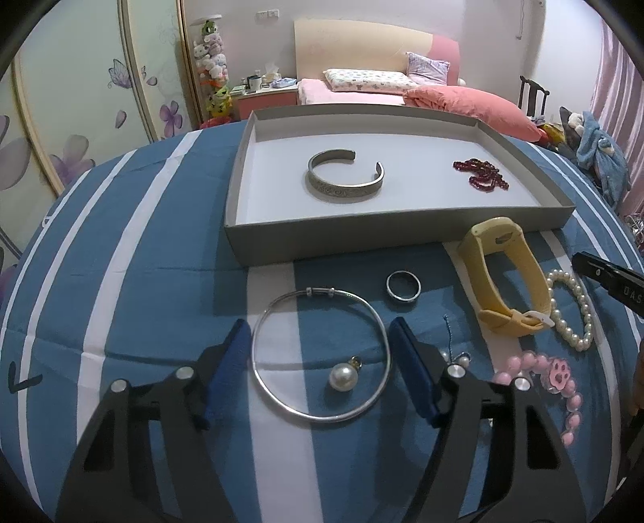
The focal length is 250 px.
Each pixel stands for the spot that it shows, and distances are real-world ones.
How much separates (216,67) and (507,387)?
2.133 metres

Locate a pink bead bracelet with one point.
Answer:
(563, 386)

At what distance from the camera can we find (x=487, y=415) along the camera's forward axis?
55 mm

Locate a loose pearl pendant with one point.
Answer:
(343, 376)

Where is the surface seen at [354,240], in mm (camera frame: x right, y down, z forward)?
(19, -13, 142)

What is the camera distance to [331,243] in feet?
0.462

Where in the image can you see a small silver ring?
(403, 285)

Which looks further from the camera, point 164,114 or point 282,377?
point 164,114

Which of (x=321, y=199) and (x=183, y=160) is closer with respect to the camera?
(x=321, y=199)

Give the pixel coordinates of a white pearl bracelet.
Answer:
(574,313)

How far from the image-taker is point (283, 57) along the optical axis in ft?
4.844

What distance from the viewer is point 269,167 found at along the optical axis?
220 millimetres

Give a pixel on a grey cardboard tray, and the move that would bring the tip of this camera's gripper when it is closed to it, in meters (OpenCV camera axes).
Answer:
(281, 241), offset (-0.021, -0.046, 0.004)

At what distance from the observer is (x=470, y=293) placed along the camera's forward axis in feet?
0.445

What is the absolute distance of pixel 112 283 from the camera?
0.140 meters

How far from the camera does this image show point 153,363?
108 millimetres

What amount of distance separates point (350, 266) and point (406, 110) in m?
0.253

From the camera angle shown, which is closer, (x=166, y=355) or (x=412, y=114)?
(x=166, y=355)

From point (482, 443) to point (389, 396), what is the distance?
6.2cm

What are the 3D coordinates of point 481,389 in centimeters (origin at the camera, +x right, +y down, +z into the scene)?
(5.2, 4.1, 6.0)

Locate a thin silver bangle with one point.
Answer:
[320, 353]

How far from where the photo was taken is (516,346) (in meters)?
0.111

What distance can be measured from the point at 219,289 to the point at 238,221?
0.043 metres
